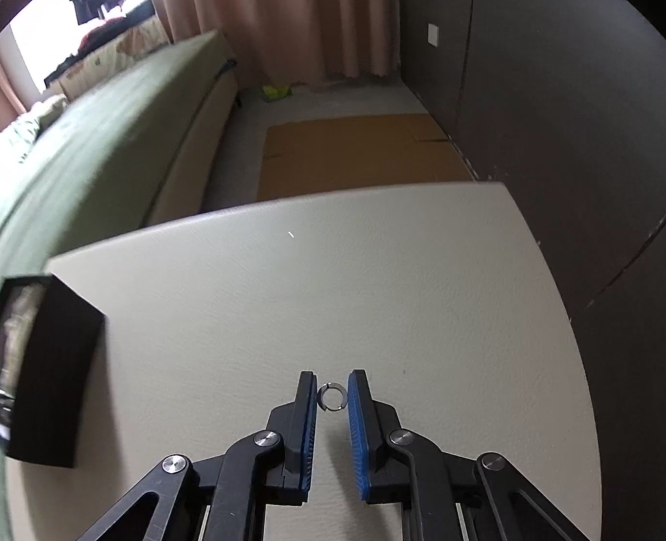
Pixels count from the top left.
> Which of the spot at pixel [461, 190] or the spot at pixel [463, 134] is the shorter distance from the camera? Use a full sentence.
Weighing the spot at pixel [461, 190] against the spot at pixel [463, 134] for camera distance, the nearer is the spot at pixel [461, 190].
> Please tell me the depth of the spot at pixel [391, 96] as seen from the camera. Use a full sentence.
The spot at pixel [391, 96] has a depth from the camera of 1257 mm.
> Is the spot at pixel [412, 352] more distant from the camera than 300 mm?
nope
> Estimate the true distance between the spot at pixel [391, 96] and the spot at pixel [338, 219]. Use a full sentence.
Taking depth into account, the spot at pixel [391, 96] and the spot at pixel [338, 219] are 1361 mm apart.
